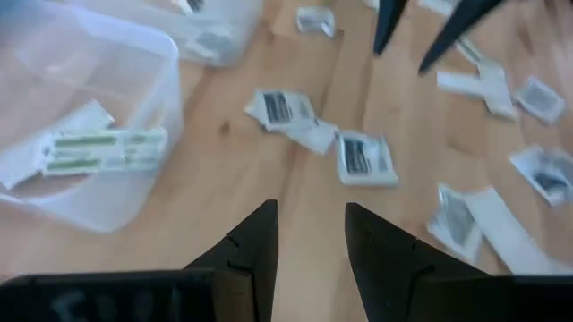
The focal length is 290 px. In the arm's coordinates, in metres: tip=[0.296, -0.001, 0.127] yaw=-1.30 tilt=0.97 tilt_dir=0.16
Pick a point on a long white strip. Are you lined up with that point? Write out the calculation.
Long white strip: pixel (525, 259)
Going straight down, the gripper lands at: (277, 286)
Error right in the picture ≈ 0.208 m
Error up in the picture ≈ 0.024 m
Picture right, in the arm's axes = (cos(yaw), sin(yaw)) = (cos(-1.30), sin(-1.30)) = (0.267, -0.964)
Picture up, in the arm's axes = (-sin(yaw), cos(yaw)) = (0.964, 0.267)
Move = error right × picture right + error up × picture up = 0.208 × (0.267, -0.964) + 0.024 × (0.964, 0.267) = (0.079, -0.194) m
New position = tip + move = (0.296, -0.001) + (0.079, -0.194) = (0.375, -0.195) m
Length of the move = √(0.079² + (-0.194)²) = 0.209 m
Lined up (within 0.02 m)? 0.209 ≥ 0.02, so no
